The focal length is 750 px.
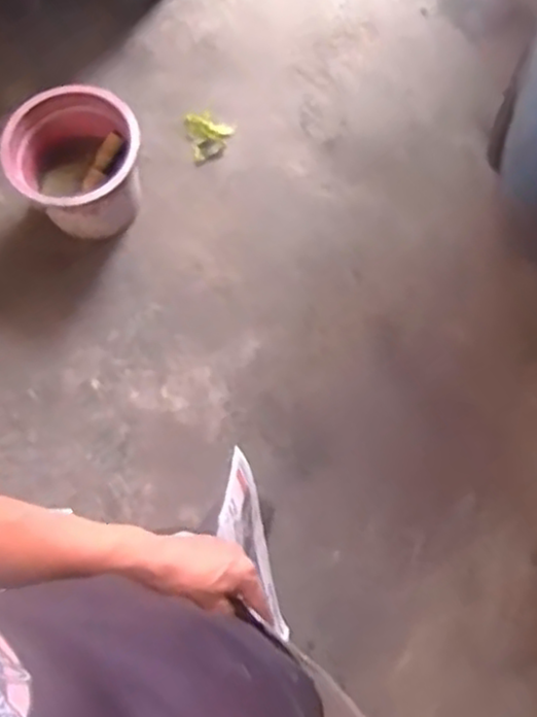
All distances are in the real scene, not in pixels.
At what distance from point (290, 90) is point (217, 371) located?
712mm

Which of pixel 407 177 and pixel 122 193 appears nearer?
pixel 122 193

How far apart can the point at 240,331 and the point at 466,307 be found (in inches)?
17.93

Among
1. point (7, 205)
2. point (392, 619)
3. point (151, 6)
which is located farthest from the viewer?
point (151, 6)

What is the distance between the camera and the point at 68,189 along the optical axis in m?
1.51

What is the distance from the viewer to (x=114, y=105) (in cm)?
146.9

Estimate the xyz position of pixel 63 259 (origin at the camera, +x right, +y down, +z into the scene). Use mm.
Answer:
(-429, -207, 1559)

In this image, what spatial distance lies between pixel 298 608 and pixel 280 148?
98.8 cm

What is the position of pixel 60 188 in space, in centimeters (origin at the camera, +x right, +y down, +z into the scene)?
(-42.5, -34.7, 152.3)

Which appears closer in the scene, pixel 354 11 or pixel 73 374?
pixel 73 374

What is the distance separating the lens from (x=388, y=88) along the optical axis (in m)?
1.75

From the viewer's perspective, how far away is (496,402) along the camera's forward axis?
4.817 ft

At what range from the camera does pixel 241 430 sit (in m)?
1.45

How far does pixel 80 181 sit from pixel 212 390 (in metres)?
0.51

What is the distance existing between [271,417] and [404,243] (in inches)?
18.30

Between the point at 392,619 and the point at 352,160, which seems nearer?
the point at 392,619

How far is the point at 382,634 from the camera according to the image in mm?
1405

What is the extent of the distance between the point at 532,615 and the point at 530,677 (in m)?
0.11

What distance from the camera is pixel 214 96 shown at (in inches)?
67.99

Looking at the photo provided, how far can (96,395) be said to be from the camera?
1.49 meters

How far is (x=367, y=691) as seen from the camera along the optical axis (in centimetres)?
137.3

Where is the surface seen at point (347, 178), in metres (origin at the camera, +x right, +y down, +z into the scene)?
(0.174, -0.397, 1.660)

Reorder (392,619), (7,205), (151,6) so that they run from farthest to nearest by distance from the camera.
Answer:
(151,6)
(7,205)
(392,619)
